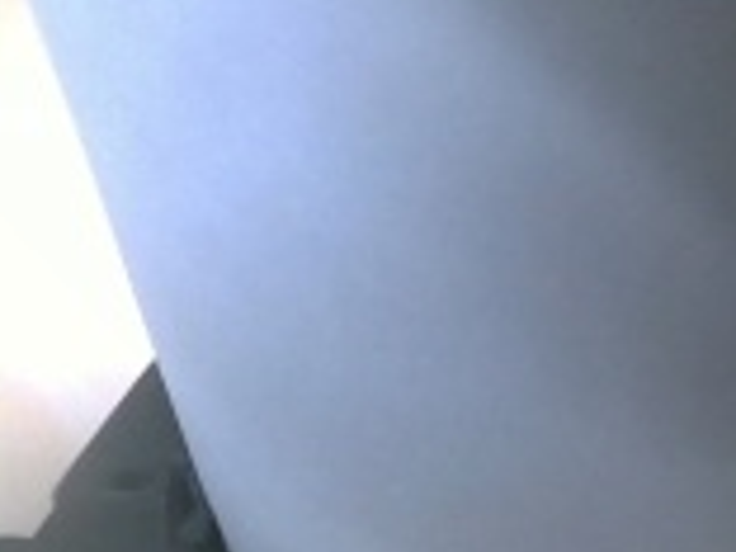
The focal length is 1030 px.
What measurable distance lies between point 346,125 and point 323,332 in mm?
13

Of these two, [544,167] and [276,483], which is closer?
[544,167]

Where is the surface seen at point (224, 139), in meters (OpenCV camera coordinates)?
(-0.006, -0.006, 0.048)

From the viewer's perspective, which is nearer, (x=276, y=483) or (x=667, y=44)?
(x=667, y=44)

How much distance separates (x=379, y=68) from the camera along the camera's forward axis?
4.2 cm

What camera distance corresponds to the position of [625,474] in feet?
0.172

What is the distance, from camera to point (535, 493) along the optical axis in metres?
0.055

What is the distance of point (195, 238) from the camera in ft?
0.177

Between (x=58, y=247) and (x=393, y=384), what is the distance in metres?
0.179

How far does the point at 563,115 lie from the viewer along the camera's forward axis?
0.041m

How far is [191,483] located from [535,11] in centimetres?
5.5

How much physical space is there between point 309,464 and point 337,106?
0.025 meters

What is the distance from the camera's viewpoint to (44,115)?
0.250 metres

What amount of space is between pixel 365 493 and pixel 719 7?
34mm

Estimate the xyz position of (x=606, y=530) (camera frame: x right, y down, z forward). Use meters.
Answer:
(0.013, 0.014, 0.055)

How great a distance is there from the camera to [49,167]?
237 millimetres

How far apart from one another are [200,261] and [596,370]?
0.021 metres

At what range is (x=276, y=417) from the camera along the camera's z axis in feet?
0.194

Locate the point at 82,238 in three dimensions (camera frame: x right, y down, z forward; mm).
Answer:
(-59, -8, 221)

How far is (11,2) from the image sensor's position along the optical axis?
11.26 inches
